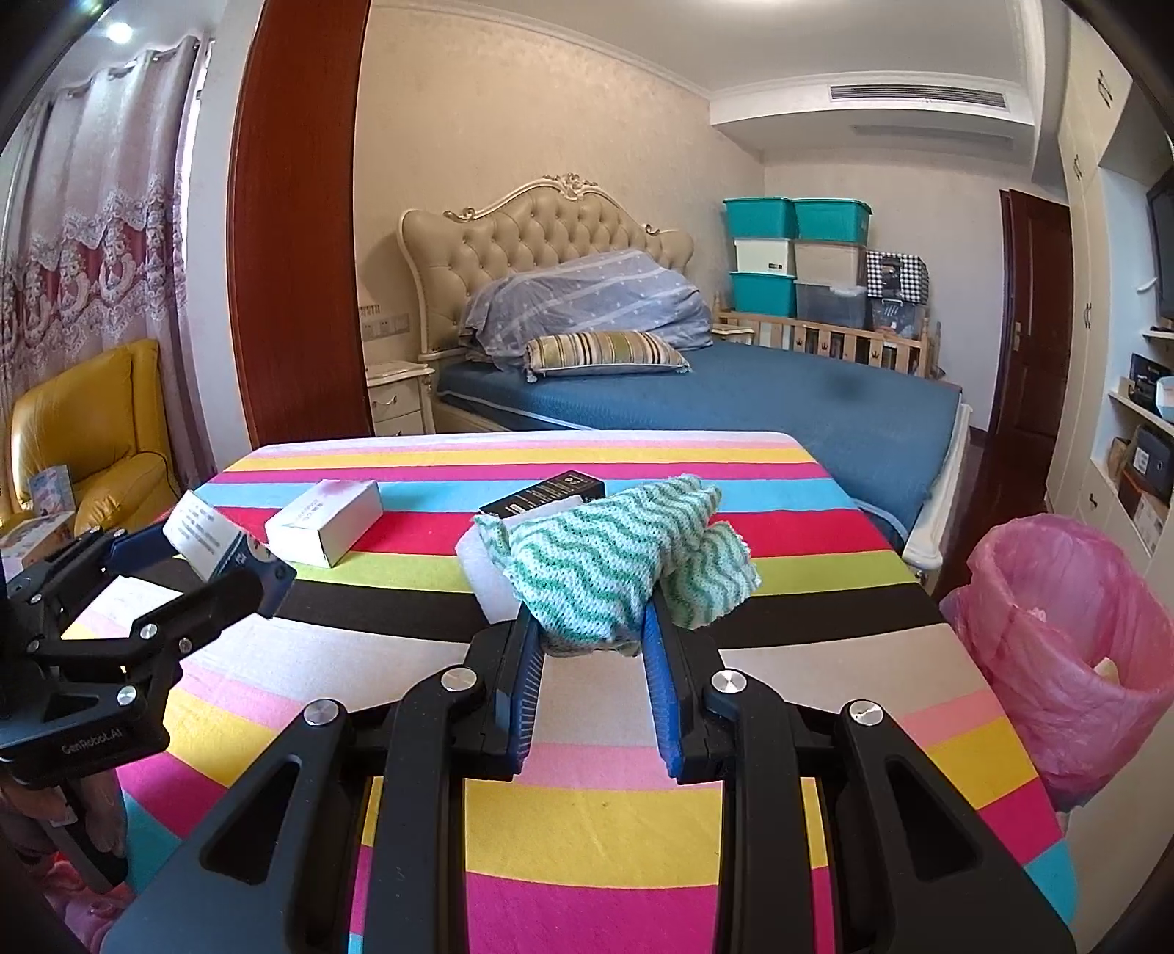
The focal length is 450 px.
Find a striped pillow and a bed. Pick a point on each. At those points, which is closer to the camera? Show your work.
Striped pillow: at (606, 351), depth ≈ 149.8 cm
Bed: at (705, 397), depth ≈ 124.3 cm
Comparison: 124.3 < 149.8
Closer to the camera: bed
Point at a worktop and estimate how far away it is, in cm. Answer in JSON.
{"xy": [588, 830], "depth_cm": 14.0}
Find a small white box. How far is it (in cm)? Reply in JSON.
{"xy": [323, 523], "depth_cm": 30.1}
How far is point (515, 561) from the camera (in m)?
0.117
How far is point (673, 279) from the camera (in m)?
2.164
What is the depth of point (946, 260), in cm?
250.0
